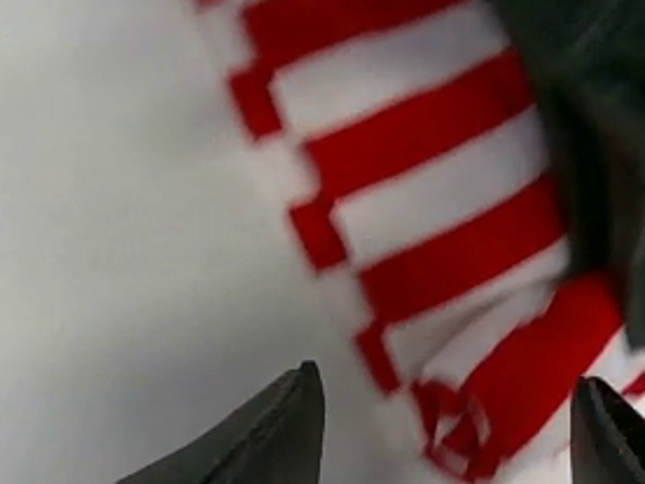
Please report the distance between the lens and pixel (73, 478). Use centimetres.
=> 18.4
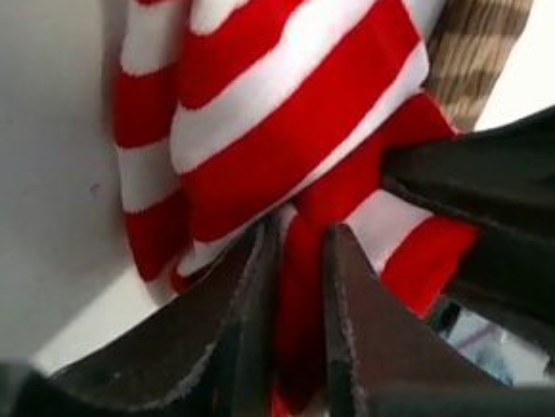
Please report the distance between the lens and pixel (178, 333). Use centimetres.
=> 9.1
